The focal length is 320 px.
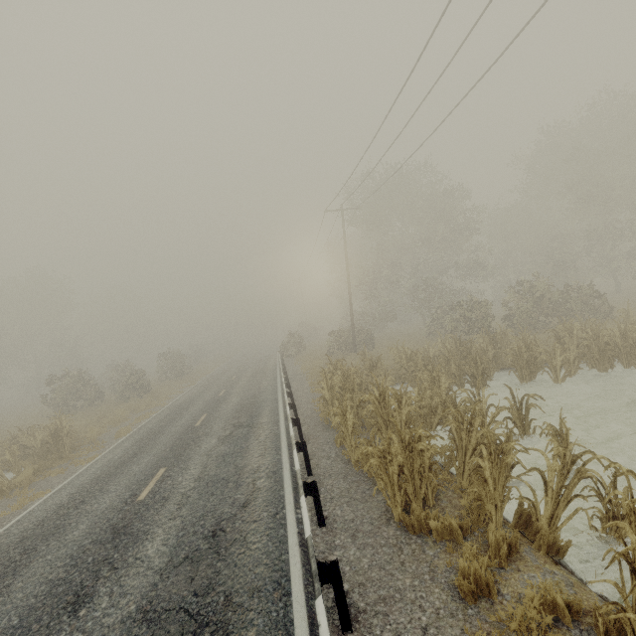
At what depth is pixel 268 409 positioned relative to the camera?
1414 cm

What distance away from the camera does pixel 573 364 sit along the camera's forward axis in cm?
1253

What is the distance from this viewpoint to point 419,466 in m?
5.64

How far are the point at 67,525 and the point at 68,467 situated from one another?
21.6 ft

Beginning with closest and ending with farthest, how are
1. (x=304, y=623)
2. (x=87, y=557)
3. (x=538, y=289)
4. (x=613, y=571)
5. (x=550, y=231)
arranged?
(x=304, y=623)
(x=613, y=571)
(x=87, y=557)
(x=538, y=289)
(x=550, y=231)

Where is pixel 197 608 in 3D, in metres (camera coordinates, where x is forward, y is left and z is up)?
(4.37, 1.66, -3.99)

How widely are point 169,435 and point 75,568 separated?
7.50m

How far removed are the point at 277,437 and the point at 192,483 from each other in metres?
3.03

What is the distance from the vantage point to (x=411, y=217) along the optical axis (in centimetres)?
3256

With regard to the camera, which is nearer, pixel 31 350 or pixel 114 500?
pixel 114 500

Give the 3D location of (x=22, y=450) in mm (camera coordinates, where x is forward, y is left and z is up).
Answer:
(14211, 13212, -5929)

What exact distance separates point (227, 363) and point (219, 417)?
93.9 ft

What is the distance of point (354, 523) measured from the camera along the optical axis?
581 centimetres

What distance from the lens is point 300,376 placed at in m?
22.1

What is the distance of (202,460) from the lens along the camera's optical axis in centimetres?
959

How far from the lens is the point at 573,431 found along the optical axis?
29.1 feet

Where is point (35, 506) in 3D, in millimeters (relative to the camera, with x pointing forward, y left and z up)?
(9039, 8036, -5353)

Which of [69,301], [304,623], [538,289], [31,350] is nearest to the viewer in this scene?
[304,623]

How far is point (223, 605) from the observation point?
4348 mm

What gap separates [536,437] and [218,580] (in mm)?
8757

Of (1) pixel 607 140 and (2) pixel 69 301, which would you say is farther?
(2) pixel 69 301

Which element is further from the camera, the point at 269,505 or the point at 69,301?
the point at 69,301
